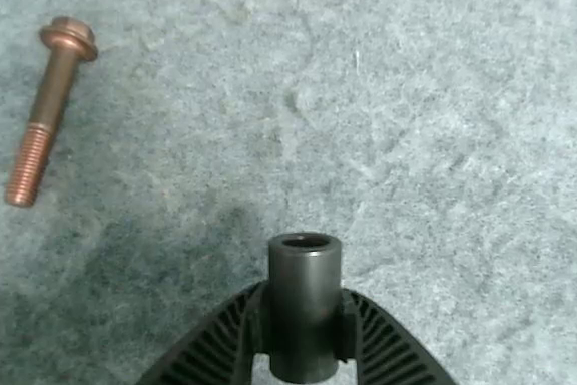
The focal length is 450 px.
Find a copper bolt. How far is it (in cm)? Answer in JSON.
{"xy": [68, 36], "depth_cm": 17.2}
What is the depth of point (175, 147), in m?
0.174
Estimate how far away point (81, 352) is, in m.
0.146
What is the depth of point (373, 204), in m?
0.177
